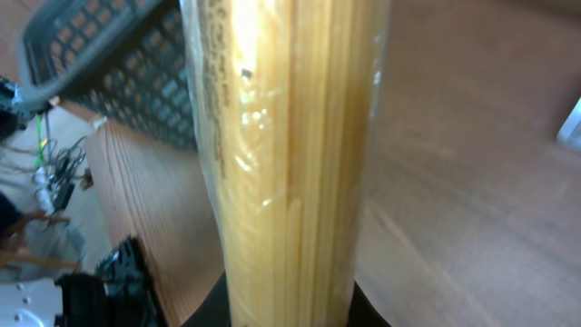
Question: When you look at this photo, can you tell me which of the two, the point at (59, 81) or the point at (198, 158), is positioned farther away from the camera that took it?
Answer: The point at (198, 158)

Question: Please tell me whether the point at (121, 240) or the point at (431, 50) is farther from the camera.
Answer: The point at (121, 240)

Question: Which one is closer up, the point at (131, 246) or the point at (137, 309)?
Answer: The point at (137, 309)

